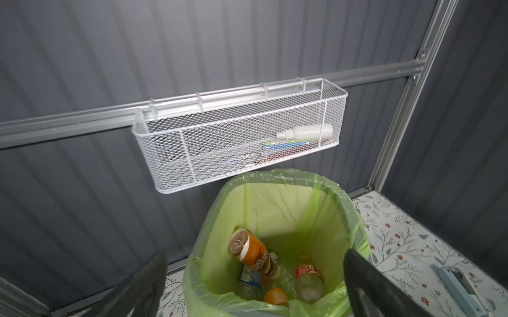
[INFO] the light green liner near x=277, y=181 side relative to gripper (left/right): Right.
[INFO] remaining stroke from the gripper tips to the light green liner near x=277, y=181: 27.5 centimeters.
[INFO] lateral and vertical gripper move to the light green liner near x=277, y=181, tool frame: Right by 5.6 centimeters; down by 13.5 centimeters.
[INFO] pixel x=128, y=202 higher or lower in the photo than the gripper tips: Higher.
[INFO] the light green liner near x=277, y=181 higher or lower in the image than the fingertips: Higher.
